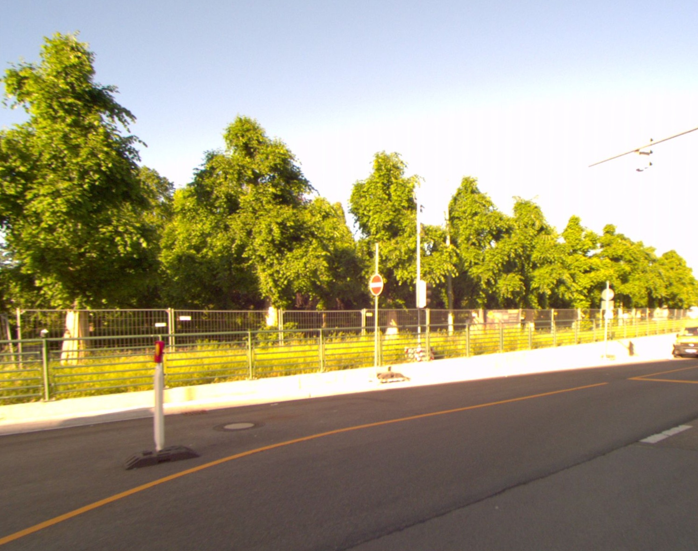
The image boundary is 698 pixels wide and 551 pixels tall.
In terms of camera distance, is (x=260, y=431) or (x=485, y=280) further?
(x=485, y=280)

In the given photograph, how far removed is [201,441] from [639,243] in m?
49.5

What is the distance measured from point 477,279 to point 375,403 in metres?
17.9

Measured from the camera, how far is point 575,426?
6.70m

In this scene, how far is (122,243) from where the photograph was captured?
14.5 m

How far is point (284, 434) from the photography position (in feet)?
23.8

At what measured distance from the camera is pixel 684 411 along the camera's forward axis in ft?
24.4

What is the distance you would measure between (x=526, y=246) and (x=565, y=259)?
10.0ft

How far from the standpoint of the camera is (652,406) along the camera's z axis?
8208mm

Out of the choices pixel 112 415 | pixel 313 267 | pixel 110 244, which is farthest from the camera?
pixel 313 267

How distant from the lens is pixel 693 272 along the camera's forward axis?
166ft

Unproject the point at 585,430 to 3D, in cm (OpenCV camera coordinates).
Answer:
(398, 256, 643)

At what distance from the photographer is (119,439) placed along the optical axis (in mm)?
7546

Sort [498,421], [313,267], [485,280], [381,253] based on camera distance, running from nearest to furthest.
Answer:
[498,421] < [313,267] < [381,253] < [485,280]

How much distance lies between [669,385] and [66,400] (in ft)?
51.7

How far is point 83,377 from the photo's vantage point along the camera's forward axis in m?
11.0

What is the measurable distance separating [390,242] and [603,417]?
55.1 feet

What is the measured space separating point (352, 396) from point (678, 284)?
52843 mm

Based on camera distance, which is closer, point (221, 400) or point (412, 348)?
point (221, 400)

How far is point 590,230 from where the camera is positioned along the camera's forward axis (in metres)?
35.4

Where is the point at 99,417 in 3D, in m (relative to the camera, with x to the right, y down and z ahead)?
(-4.92, 2.89, 8.86)

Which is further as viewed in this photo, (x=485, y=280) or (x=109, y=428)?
(x=485, y=280)

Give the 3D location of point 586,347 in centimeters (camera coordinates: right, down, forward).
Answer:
(1183, 346, 1955)
